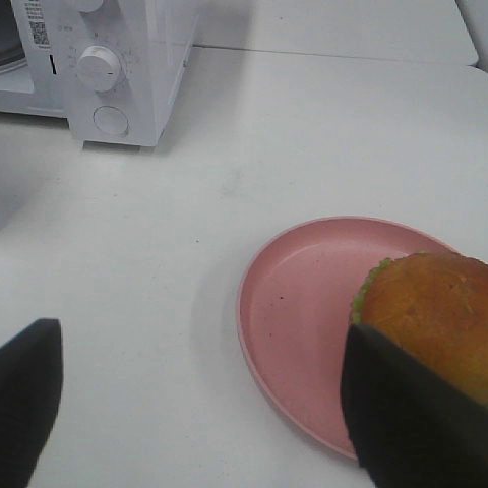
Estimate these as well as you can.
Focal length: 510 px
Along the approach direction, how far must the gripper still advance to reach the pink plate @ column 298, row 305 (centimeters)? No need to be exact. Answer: Still 25 centimeters.
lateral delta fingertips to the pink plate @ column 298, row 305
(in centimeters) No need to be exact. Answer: About 8 centimeters to the right.
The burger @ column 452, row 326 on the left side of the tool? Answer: nope
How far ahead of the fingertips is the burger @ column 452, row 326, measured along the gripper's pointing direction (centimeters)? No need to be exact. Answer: 14 centimeters ahead.
